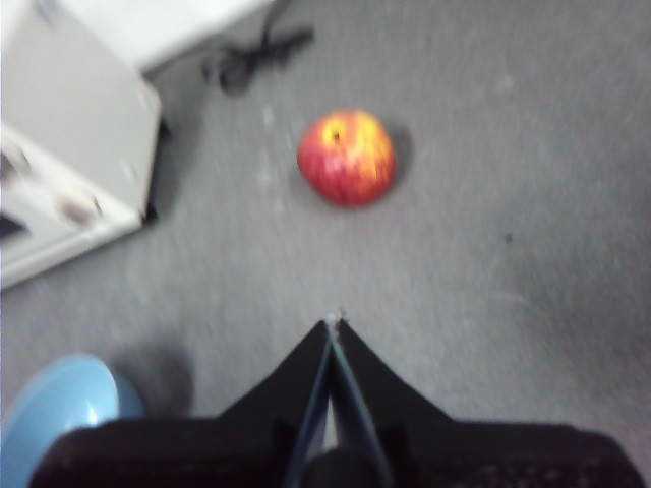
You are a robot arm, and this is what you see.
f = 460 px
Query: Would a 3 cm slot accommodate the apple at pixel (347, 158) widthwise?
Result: nope
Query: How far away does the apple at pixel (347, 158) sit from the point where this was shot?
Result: 35.1 cm
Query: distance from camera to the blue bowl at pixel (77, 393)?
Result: 37.6 cm
